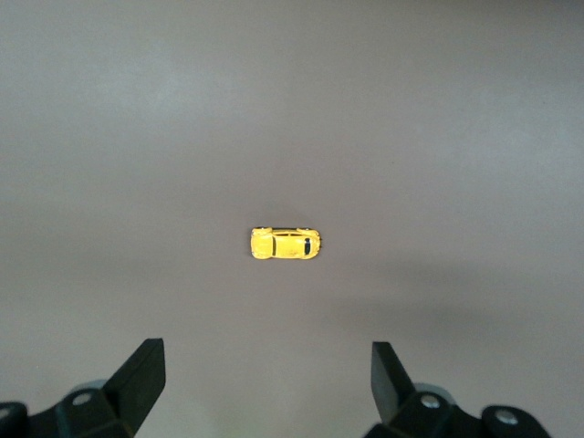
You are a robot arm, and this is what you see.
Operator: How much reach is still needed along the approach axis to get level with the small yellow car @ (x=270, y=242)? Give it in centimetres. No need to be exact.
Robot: 36 cm.
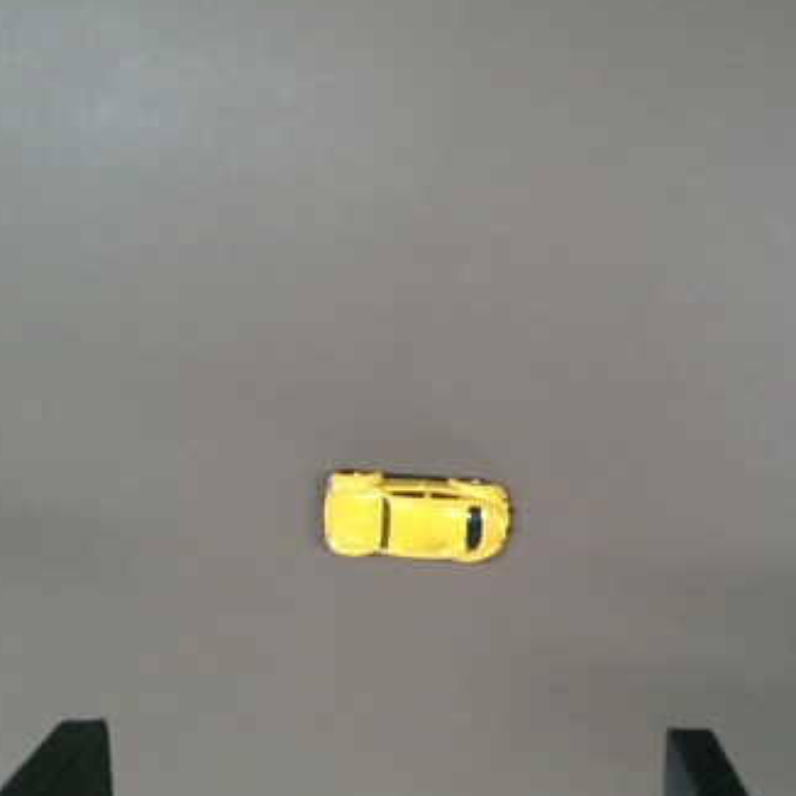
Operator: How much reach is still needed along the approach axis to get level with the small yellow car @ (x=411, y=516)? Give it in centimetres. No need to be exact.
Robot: 36 cm.
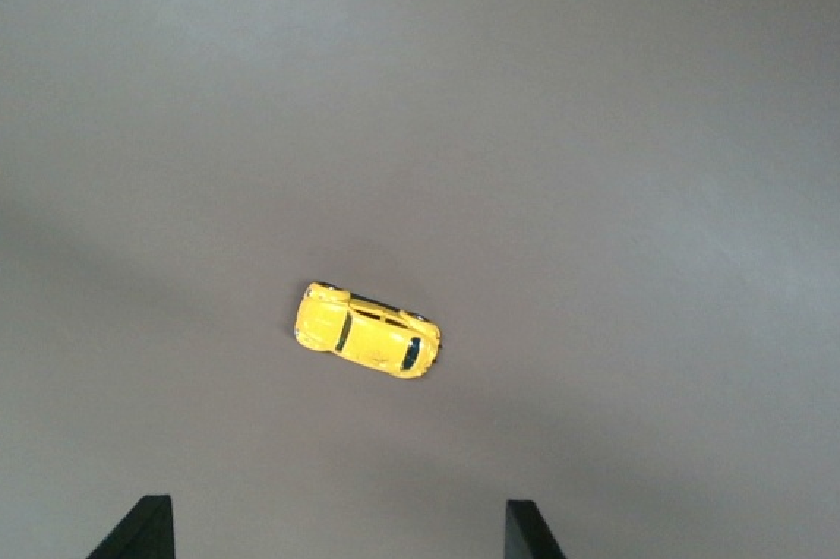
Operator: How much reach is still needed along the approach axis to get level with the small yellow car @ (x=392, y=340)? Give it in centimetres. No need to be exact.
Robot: 23 cm.
